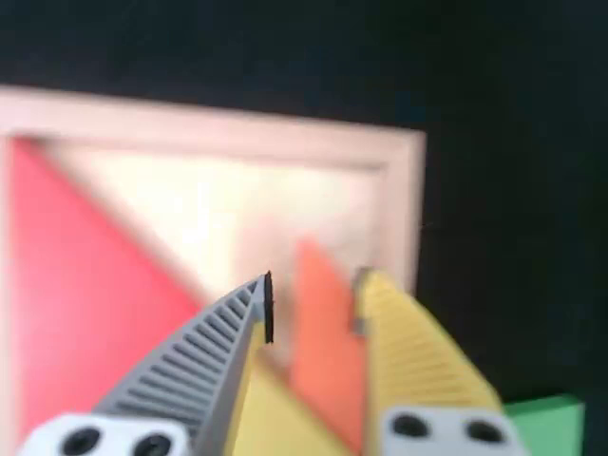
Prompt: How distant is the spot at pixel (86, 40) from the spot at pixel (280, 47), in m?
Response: 0.054 m or so.

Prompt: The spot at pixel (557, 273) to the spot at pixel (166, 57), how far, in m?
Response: Best guess: 0.153 m.

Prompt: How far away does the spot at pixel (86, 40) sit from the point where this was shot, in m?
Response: About 0.119 m.

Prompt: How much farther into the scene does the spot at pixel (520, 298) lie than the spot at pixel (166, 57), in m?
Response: That's about 0.034 m.

